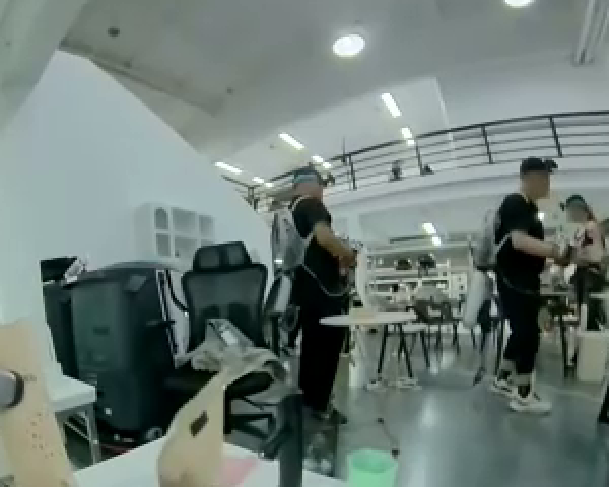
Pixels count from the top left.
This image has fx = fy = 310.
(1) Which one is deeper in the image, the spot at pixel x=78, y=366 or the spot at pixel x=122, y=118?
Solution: The spot at pixel x=122, y=118
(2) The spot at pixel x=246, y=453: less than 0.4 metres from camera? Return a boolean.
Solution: False
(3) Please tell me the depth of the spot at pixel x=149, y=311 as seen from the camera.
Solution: 1.45 metres
